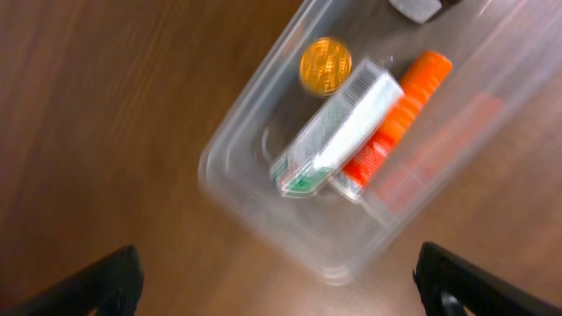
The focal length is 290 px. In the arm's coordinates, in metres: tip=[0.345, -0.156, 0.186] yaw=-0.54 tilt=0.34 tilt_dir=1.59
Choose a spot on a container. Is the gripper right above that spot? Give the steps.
Container: at (498, 39)
Going straight down, the gripper lands at: (312, 172)
Gap right in the image ≈ 0.152 m
Gap up in the image ≈ 0.112 m
Image right, in the arm's axes = (cos(yaw), sin(yaw)) = (cos(-0.54), sin(-0.54)) = (0.858, -0.514)
Image up, in the arm's axes = (-sin(yaw), cos(yaw)) = (0.514, 0.858)
Move = gap right × image right + gap up × image up = 0.152 × (0.858, -0.514) + 0.112 × (0.514, 0.858) = (0.188, 0.018) m
Target = tip + move = (0.345, -0.156) + (0.188, 0.018) = (0.533, -0.138) m
Distance to move = √(0.188² + 0.018²) = 0.189 m
Lined up (within 0.02 m)? 0.189 ≥ 0.02, so no
